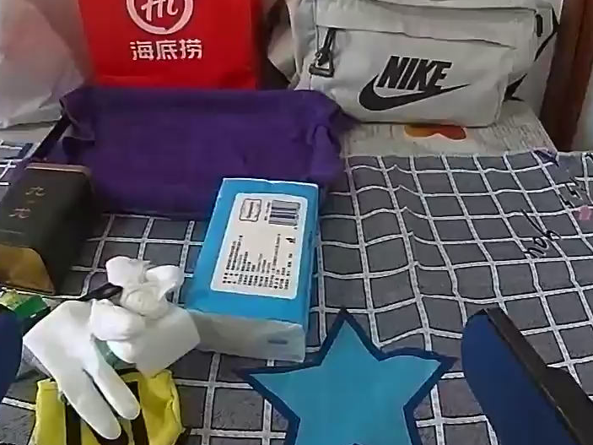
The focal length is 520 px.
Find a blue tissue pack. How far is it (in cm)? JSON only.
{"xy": [247, 295], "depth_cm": 37.4}
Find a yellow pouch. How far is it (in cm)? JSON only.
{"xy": [64, 436], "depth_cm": 31.0}
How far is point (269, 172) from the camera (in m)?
0.580
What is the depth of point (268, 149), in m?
0.616
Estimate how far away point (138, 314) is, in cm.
34.2
